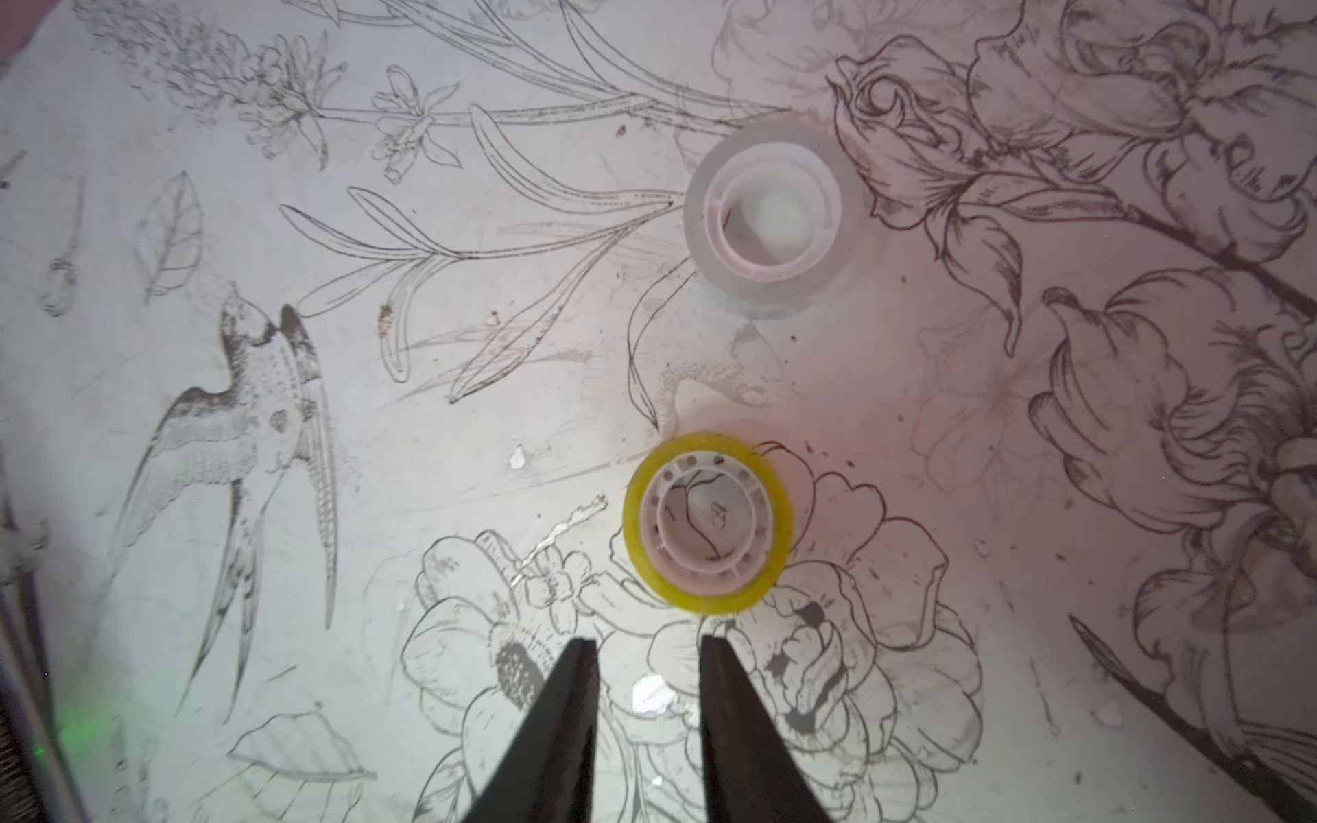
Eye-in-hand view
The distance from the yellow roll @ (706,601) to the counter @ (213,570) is 18.3 cm.
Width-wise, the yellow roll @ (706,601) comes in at 4.5 cm.
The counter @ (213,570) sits 17.1 cm from the camera.
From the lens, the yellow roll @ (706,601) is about 12.2 cm away.
